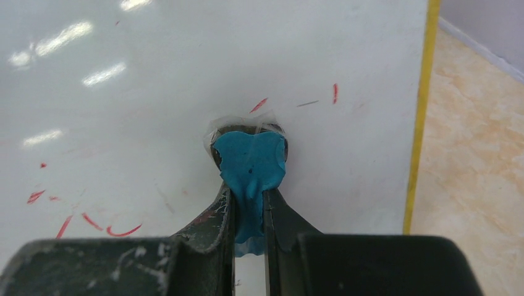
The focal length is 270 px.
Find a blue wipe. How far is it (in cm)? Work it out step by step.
Position in the image: (251, 152)
Endpoints: (248, 134), (251, 253)
Apparent size = √((251 − 248)² + (253 − 134)²) = 119 px
True size ≈ 5.4 cm
Distance from the camera = focal length × true size / apparent size = 270 × 5.4 / 119 = 12.3 cm
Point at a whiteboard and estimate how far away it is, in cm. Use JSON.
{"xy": [124, 70], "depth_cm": 11.0}
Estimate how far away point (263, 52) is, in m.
0.115
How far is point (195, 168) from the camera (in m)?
0.135
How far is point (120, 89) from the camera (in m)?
0.113
